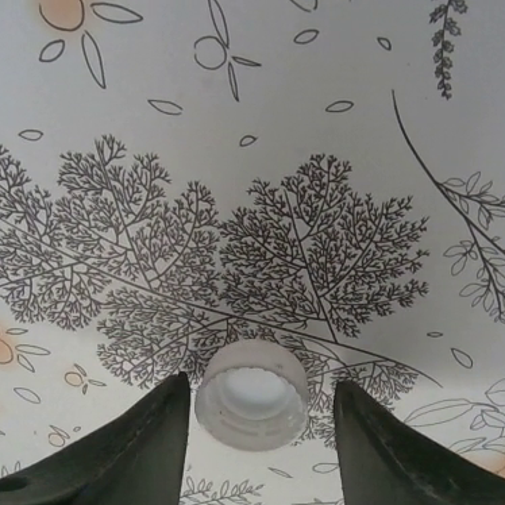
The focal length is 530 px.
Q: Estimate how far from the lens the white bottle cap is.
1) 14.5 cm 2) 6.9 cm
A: 1) 14.5 cm
